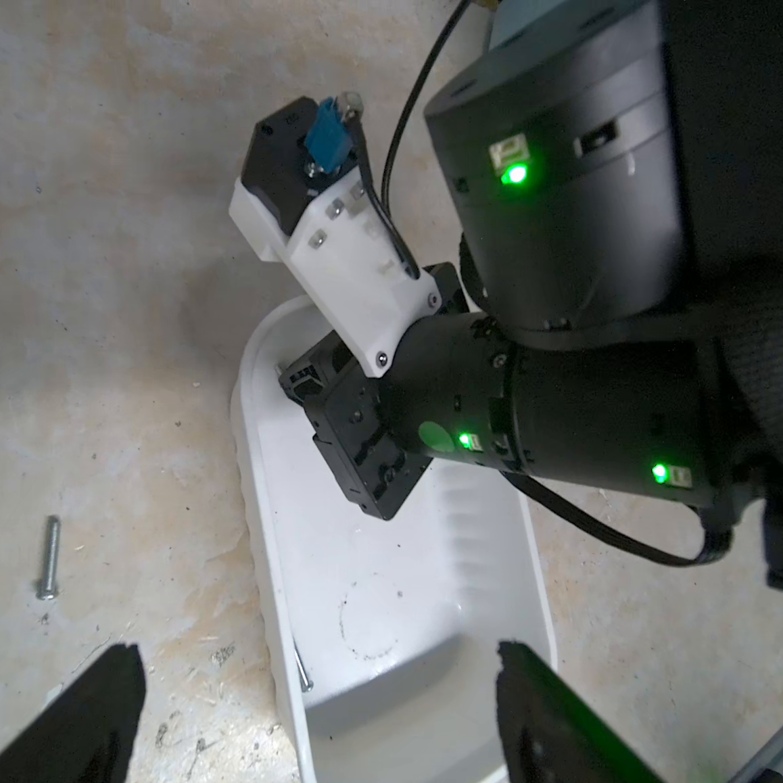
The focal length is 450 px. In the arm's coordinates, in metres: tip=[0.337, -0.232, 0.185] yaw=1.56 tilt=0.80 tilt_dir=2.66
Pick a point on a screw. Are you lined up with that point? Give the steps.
Screw: at (48, 589)
Going straight down, the gripper lands at: (197, 574)
Gap right in the picture: about -0.069 m
Gap up in the picture: about -0.003 m
Picture right, in the arm's axes = (cos(yaw), sin(yaw)) = (cos(1.56), sin(1.56)) = (0.011, 1.000)
Picture up, in the arm's axes = (-sin(yaw), cos(yaw)) = (-1.000, 0.011)
Move = gap right * picture right + gap up * picture up = -0.069 * (0.011, 1.000) + (-0.003) * (-1.000, 0.011) = (0.002, -0.069) m
Goal = tip + move = (0.337, -0.232) + (0.002, -0.069) = (0.339, -0.301) m
Length of the move = sqrt(0.002^2 + (-0.069)^2) = 0.069 m
Lined up (within 0.02 m)? 0.069 >= 0.02, so no
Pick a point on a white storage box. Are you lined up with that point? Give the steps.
White storage box: at (395, 601)
Going straight down, the gripper lands at: (197, 574)
Gap right in the picture: about 0.124 m
Gap up in the picture: about -0.021 m
Picture right, in the arm's axes = (cos(yaw), sin(yaw)) = (cos(1.56), sin(1.56)) = (0.011, 1.000)
Picture up, in the arm's axes = (-sin(yaw), cos(yaw)) = (-1.000, 0.011)
Move = gap right * picture right + gap up * picture up = 0.124 * (0.011, 1.000) + (-0.021) * (-1.000, 0.011) = (0.022, 0.124) m
Goal = tip + move = (0.337, -0.232) + (0.022, 0.124) = (0.359, -0.108) m
Length of the move = sqrt(0.022^2 + 0.124^2) = 0.126 m
Lined up (within 0.02 m)? 0.126 >= 0.02, so no
